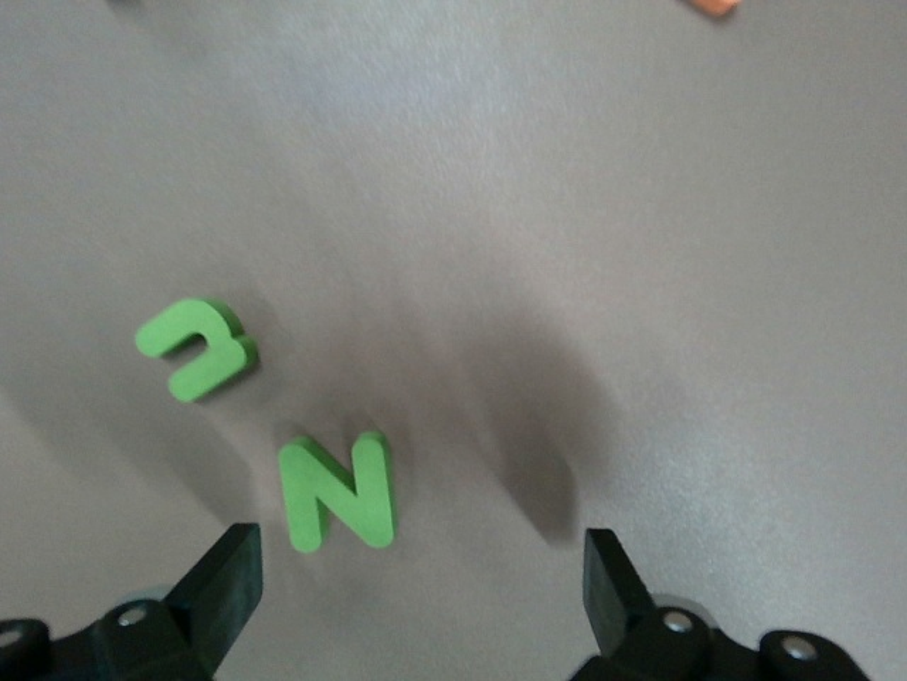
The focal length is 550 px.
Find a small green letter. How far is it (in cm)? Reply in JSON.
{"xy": [190, 318], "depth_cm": 14.5}
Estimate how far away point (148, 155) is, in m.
0.144
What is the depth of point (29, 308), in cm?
15.2
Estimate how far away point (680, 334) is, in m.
0.149
